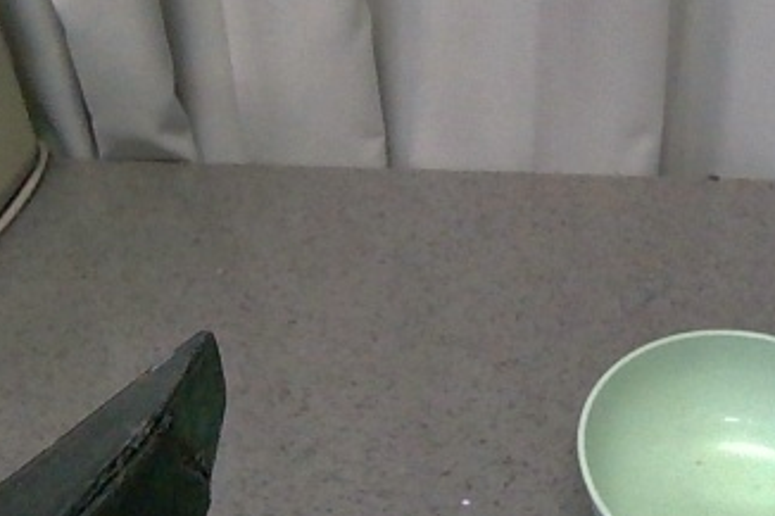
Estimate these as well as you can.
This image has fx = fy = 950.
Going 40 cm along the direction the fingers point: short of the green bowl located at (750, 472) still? No.
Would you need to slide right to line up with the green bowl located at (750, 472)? Yes.
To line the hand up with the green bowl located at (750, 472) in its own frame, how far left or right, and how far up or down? Right by 9.7 cm / down by 27.4 cm.
